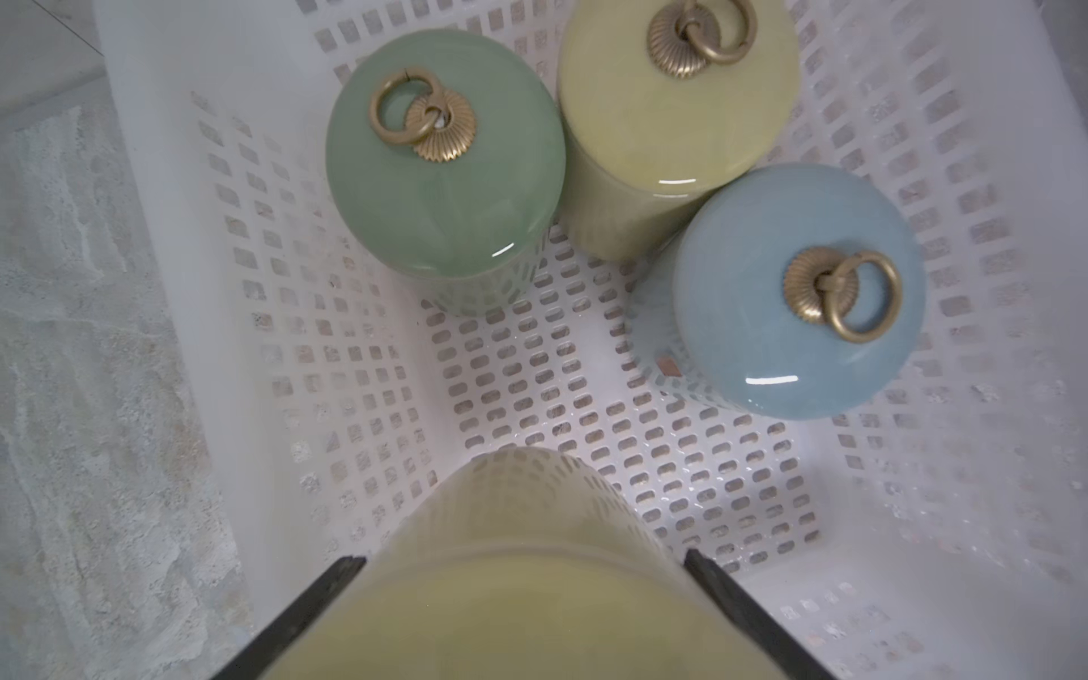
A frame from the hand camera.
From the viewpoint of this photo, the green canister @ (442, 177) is 4.7 inches away.
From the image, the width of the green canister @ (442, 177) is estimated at 3.1 inches.
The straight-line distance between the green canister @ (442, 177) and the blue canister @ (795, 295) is 4.5 inches.
